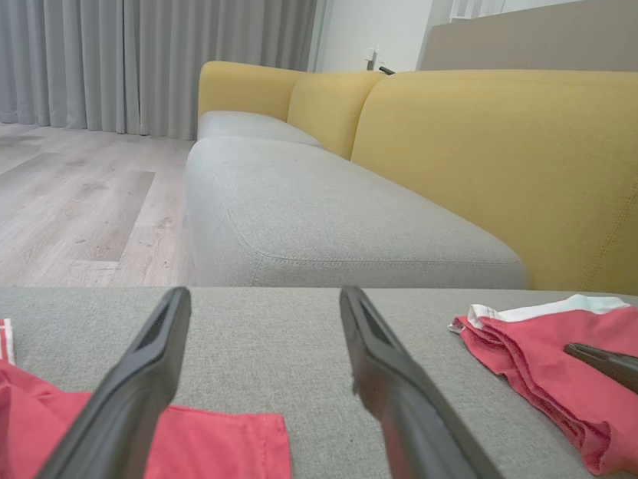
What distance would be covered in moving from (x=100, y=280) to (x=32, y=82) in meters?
2.894

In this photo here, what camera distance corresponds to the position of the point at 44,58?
109.72 inches

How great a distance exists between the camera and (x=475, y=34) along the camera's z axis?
59.60 inches

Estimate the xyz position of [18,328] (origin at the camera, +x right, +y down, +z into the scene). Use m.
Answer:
(-0.219, 0.065, 0.239)

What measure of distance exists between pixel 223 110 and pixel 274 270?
7.766ft

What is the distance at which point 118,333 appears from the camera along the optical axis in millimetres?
256

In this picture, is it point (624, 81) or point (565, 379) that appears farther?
point (624, 81)

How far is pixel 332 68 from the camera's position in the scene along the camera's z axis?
2848 millimetres

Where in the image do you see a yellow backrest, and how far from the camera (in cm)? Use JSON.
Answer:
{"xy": [538, 166], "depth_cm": 80.4}

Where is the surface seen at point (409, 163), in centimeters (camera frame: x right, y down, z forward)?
(27.5, -23.5, 123.8)

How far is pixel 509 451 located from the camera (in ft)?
0.720

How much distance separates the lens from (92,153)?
2.280m

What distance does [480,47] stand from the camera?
4.870ft

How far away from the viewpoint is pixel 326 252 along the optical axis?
58.0 cm

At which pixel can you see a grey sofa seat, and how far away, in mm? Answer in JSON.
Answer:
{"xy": [309, 213], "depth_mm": 671}

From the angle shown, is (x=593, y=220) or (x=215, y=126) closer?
(x=593, y=220)

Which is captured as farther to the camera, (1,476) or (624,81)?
(624,81)

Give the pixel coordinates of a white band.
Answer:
(590, 304)

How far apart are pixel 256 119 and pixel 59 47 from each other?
1950mm

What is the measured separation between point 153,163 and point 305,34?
190.5cm
